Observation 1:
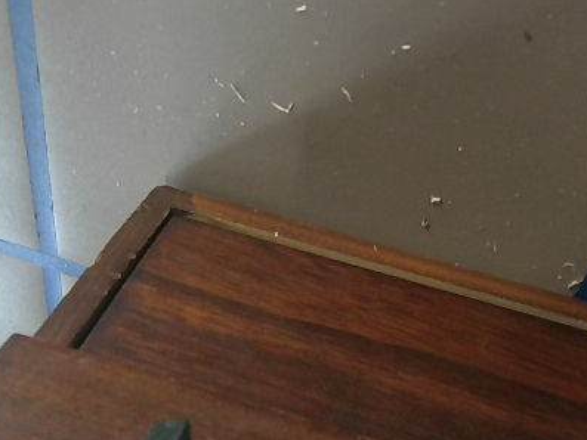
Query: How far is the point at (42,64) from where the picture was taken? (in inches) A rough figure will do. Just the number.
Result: 11
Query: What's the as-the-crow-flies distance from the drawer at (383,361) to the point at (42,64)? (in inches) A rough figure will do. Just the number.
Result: 7
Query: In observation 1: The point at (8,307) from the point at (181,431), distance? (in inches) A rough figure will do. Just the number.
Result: 12
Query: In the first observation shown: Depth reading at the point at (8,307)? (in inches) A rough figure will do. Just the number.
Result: 16
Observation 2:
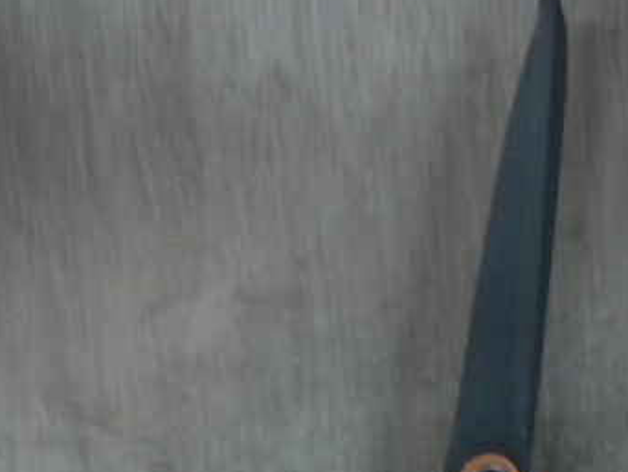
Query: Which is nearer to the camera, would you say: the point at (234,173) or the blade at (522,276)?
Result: blade at (522,276)
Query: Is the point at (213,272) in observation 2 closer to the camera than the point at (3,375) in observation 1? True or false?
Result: True
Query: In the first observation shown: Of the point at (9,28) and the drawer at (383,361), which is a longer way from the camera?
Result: point at (9,28)
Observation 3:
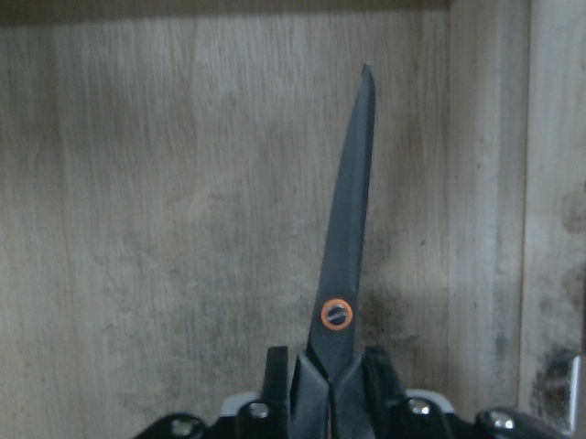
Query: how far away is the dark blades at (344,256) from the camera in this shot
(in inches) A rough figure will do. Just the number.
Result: 5
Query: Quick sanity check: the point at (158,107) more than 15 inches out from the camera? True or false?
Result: False
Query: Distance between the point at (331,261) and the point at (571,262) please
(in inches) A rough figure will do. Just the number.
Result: 3
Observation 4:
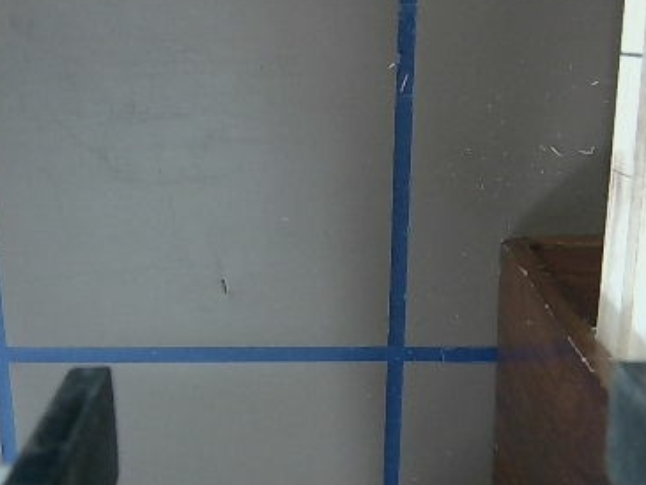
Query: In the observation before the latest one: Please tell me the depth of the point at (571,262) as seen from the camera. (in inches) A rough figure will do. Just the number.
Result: 5
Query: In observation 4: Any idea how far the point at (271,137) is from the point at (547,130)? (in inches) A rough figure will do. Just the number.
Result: 6
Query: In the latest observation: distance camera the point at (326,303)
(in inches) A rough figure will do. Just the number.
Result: 19
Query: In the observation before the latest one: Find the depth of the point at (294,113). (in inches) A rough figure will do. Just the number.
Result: 7
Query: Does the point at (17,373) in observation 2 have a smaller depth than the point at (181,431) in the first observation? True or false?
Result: False
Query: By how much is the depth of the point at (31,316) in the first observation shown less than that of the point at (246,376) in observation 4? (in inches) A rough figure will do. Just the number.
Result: 4
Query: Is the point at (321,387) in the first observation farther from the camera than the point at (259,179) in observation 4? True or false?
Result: False
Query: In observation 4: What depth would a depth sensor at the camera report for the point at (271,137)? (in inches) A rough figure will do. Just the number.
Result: 18
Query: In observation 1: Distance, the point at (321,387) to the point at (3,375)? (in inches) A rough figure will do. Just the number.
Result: 4
